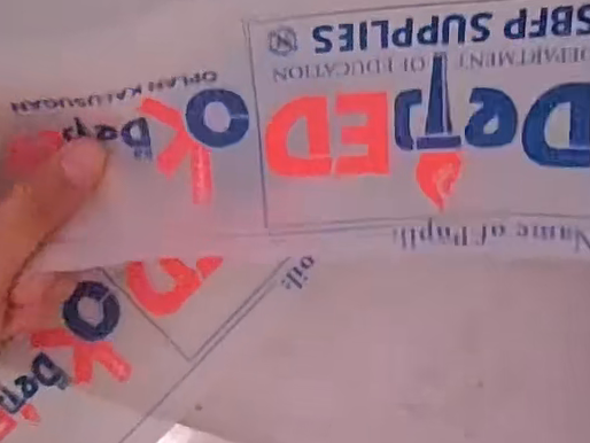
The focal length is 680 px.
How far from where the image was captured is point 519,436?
0.958 ft

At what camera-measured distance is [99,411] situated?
0.303 m

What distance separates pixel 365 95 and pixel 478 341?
0.113 m

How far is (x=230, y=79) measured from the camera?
25.6 centimetres

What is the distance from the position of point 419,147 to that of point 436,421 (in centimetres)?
11.6

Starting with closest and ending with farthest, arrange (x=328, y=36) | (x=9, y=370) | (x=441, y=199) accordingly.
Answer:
(x=328, y=36), (x=441, y=199), (x=9, y=370)

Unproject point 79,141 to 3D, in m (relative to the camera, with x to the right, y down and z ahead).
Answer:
(-0.083, -0.031, 0.262)

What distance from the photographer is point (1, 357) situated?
0.300 m

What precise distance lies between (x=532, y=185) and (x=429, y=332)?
0.073 meters

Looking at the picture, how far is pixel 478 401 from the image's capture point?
292mm

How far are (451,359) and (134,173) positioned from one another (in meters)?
0.151

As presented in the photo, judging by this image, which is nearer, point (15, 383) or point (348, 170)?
point (348, 170)

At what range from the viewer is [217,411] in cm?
30.1

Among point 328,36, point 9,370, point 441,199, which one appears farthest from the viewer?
point 9,370

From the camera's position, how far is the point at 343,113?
0.262m

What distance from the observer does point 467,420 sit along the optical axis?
293 millimetres

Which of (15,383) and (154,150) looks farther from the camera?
(15,383)

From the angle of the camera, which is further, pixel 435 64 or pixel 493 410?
pixel 493 410

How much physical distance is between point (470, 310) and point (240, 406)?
10.6cm

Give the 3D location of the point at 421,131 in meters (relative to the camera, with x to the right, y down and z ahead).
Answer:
(0.050, -0.035, 0.266)

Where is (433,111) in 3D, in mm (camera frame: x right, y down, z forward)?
(54, -43, 263)

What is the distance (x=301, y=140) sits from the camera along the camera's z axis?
0.266m

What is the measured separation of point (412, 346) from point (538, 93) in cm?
11.4
